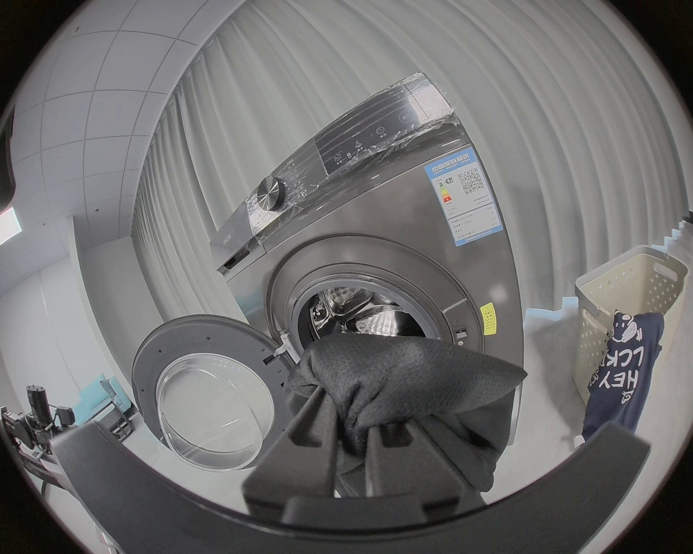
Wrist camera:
> Okay, the spot at (194, 199) versus the spot at (276, 243): which one's closer to the camera?
the spot at (276, 243)
> Is the spot at (498, 285) more distant from the camera than 0.48 m?
no
> Taking depth into account, what's the distance between the spot at (194, 199) and the spot at (498, 285)?
about 1.74 m
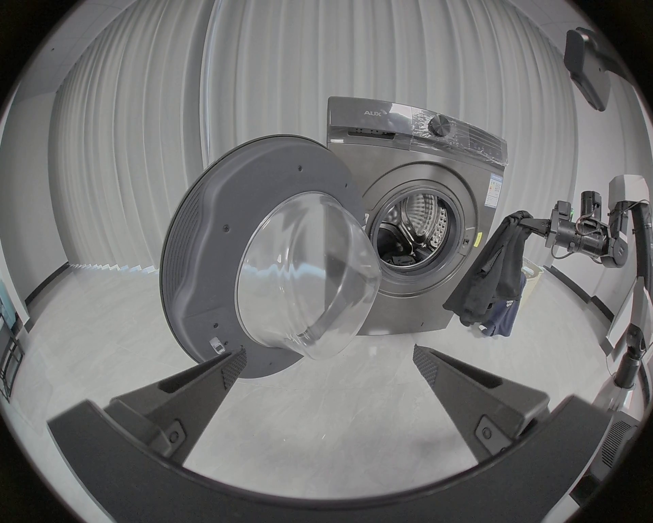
> Okay, the spot at (188, 123) versus the spot at (196, 207): which one's closer to the camera?
the spot at (196, 207)
> Is the spot at (423, 356) more distant from the camera than 0.04 m?
yes
> Taking depth into account, what's the distance between the spot at (188, 123) and the spot at (328, 403)?
about 1.50 m
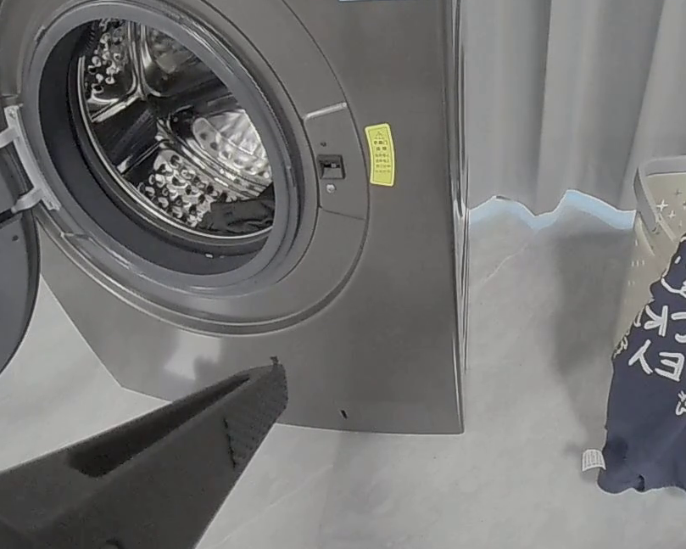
> Okay, the spot at (613, 51) versus the spot at (484, 188): which one's closer to the camera?
the spot at (613, 51)
> Is the spot at (528, 132) more distant from the camera than 0.4 m?
yes
> Taking depth into account, what's the distance between the spot at (432, 417) and the spot at (627, 12)?
about 0.80 m
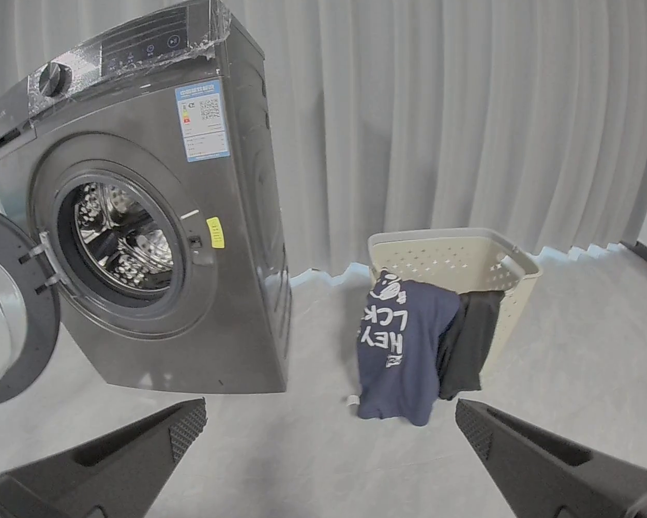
> Okay, the spot at (537, 380) versus the spot at (294, 49): which one's closer to the camera?
the spot at (537, 380)
> Is the spot at (485, 178) more distant from the camera than 0.7 m?
yes
> Taking depth into account, what's the distance between the spot at (436, 134) and the spot at (105, 242)?
about 1.13 m
